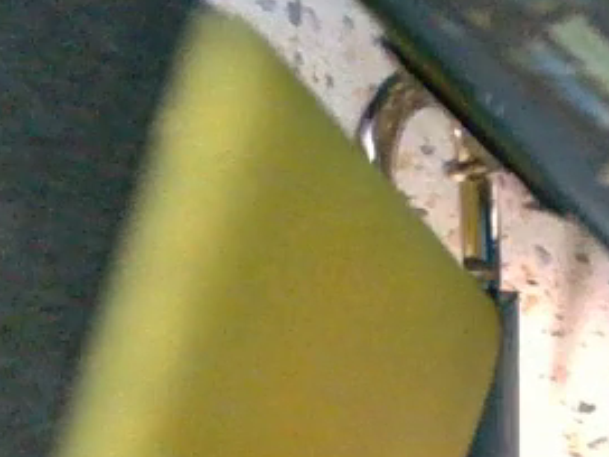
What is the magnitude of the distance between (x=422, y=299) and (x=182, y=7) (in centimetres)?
2.5

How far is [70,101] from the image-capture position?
41 millimetres

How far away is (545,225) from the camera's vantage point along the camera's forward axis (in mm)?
132

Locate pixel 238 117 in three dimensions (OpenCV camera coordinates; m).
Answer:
(-0.003, -0.005, 0.042)

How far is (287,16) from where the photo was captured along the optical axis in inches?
6.19

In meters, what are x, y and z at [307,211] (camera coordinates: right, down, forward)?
(0.000, -0.001, 0.045)

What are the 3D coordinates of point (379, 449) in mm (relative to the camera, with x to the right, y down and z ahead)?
(5, 15, 57)

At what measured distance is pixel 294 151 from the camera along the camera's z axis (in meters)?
0.043

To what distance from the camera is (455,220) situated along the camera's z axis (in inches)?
5.41

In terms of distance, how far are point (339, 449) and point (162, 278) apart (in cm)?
1.8

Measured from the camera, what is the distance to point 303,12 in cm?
15.6

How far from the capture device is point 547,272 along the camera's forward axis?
0.130 metres

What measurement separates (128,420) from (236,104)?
0.016 m

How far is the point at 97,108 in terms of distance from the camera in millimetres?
41

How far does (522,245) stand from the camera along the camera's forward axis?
0.436 feet
